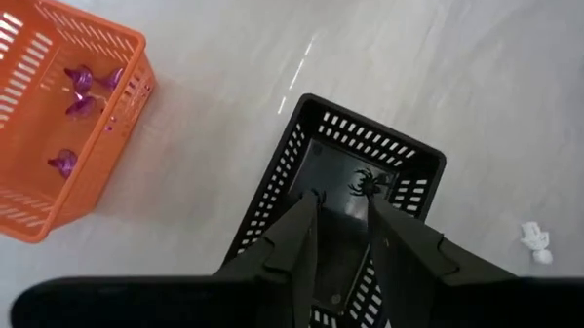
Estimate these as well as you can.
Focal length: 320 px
Does the orange basket at pixel (58, 124) appear on the left or right relative to the tool tip?
It's left for the orange basket at pixel (58, 124).
How much left-right adjustment before the fingers are lined up with the dark spider at pixel (369, 181), in cm?
My estimate is 3.5 centimetres right.
How far must I push the gripper forward so the fingertips line up with the dark spider at pixel (369, 181), in cm?
About 14.7 centimetres, forward only.
How far away does the black basket at pixel (331, 172) sit from the point where this was shot, in cm?
Its depth is about 26.6 centimetres.
